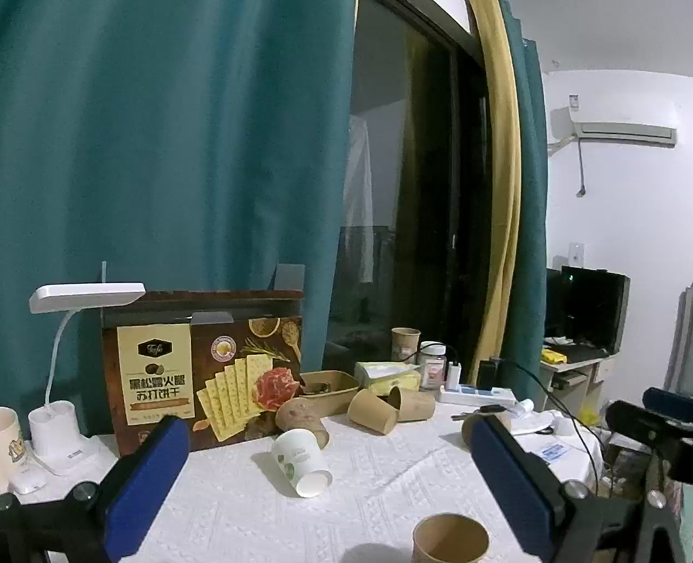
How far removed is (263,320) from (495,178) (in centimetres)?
104.2

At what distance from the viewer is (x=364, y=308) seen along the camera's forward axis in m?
1.61

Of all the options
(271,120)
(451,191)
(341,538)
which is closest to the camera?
(341,538)

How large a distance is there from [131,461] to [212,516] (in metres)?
0.36

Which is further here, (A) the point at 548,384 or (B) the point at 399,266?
(B) the point at 399,266

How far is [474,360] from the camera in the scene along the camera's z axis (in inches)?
45.56

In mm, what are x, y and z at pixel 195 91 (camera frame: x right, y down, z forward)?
(-262, -352, 494)

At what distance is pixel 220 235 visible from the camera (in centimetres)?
61.0

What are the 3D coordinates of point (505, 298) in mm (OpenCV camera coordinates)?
(606, 53, 1186)

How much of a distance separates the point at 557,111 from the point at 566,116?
0.270ft

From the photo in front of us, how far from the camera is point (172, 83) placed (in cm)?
46.1

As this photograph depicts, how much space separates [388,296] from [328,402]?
36.73 inches

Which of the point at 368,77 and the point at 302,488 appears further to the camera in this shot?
the point at 368,77

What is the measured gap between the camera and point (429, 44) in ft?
4.40

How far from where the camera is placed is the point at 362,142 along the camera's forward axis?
1.56 metres

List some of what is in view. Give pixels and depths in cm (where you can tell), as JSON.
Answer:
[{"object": "white desk lamp", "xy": [58, 422], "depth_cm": 33.1}, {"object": "white tablecloth", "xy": [233, 561], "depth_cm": 25.1}, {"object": "white paper cup", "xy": [302, 461], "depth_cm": 39.9}, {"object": "cracker box", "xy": [199, 369], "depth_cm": 46.0}, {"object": "brown tray", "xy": [326, 383]}, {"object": "brown paper cup", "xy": [446, 557]}]

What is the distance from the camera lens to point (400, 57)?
4.659 feet

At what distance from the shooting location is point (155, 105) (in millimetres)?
453
